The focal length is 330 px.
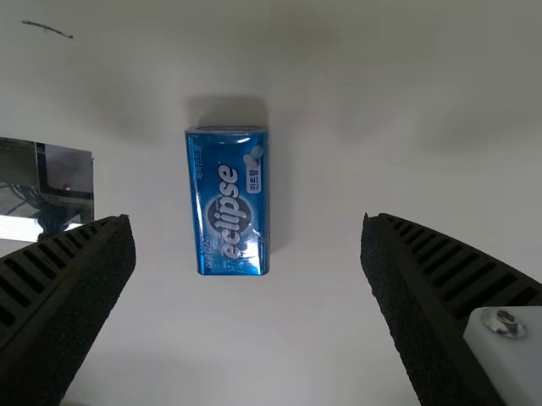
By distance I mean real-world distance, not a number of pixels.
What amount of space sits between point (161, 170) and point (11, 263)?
10.5 cm

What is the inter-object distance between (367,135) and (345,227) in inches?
2.12

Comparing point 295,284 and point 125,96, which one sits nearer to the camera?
point 125,96

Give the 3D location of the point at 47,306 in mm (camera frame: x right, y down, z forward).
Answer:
(-48, 22, 71)

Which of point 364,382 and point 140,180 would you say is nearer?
point 140,180

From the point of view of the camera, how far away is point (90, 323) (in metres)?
0.09

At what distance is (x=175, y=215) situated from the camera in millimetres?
190

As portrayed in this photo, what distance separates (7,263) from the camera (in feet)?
0.27

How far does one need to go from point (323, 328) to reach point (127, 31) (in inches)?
8.01

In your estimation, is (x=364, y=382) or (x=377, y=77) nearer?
(x=377, y=77)

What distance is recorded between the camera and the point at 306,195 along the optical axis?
0.614ft

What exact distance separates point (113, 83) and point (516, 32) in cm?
20.0

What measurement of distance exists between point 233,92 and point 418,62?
9.4 centimetres

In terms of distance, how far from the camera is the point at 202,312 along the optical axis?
213mm

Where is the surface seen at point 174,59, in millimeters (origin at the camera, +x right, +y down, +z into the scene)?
(-48, -70, 163)

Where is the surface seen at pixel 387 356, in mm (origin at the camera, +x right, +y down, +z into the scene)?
(79, 106, 226)

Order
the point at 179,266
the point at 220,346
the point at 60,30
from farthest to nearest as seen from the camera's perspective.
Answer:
the point at 220,346 → the point at 179,266 → the point at 60,30

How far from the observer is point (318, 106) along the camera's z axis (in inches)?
6.73

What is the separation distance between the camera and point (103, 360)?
0.23 meters

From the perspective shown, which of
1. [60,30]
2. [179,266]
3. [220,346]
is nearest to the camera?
[60,30]

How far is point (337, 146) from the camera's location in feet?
0.58

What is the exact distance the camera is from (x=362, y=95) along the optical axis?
169mm

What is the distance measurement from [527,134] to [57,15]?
24.5 centimetres
